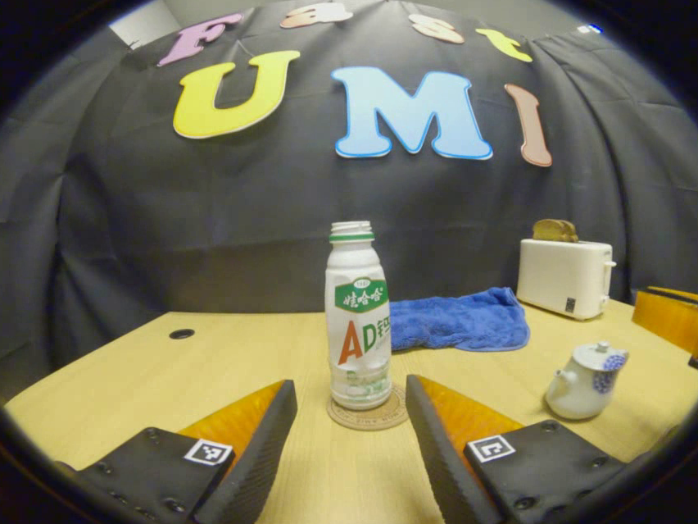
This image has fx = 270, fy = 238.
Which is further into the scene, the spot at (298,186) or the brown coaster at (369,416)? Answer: spot at (298,186)
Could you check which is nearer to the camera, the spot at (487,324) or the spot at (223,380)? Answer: spot at (223,380)
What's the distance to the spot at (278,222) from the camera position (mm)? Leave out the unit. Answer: 503
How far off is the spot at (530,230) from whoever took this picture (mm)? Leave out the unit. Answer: 533
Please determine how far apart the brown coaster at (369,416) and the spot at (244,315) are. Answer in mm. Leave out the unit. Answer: 431
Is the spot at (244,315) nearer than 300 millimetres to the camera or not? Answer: No
